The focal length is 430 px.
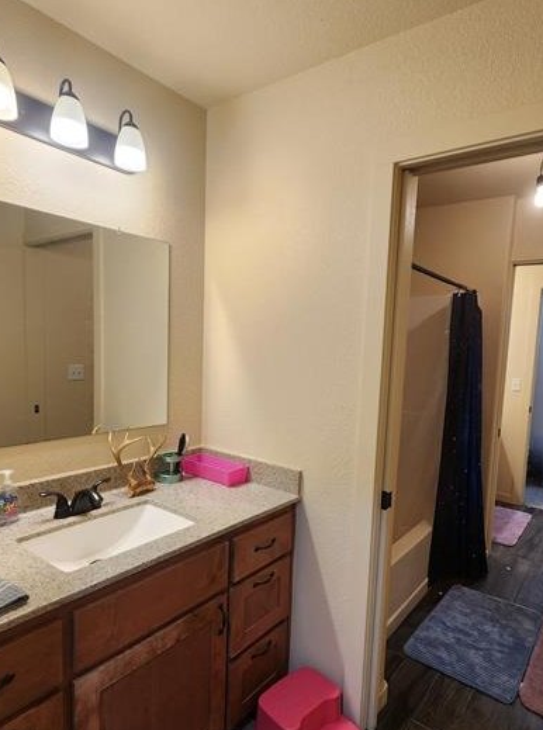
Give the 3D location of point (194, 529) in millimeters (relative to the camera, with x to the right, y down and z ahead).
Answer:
(-247, 550, 1436)

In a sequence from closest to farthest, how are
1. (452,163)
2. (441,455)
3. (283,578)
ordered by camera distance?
(452,163) < (283,578) < (441,455)

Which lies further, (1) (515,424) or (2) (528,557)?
(1) (515,424)

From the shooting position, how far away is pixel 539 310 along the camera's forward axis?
155 inches

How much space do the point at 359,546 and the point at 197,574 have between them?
1.98 ft

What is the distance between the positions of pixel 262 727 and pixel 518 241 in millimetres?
3116

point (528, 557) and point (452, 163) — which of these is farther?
point (528, 557)

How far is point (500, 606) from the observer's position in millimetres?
2379

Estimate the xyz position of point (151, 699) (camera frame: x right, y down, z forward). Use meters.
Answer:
(-0.35, 1.01, 1.28)

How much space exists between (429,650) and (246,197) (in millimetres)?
2344

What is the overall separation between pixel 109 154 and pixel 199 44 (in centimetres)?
50

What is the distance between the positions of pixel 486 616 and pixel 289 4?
2931 mm

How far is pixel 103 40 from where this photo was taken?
1672mm

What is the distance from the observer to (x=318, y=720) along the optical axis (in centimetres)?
149

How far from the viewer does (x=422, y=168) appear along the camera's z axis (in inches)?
59.6

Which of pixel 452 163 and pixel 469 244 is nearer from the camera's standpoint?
pixel 452 163

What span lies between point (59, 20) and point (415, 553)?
9.42 feet

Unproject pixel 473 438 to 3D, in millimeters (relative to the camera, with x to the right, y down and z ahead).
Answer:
(1327, 485, 2705)

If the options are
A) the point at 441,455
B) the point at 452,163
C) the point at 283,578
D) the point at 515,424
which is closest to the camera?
the point at 452,163

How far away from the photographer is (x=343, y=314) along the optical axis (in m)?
1.63

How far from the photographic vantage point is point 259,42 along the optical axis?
5.27 feet

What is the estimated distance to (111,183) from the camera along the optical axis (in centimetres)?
178

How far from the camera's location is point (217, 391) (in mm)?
2099
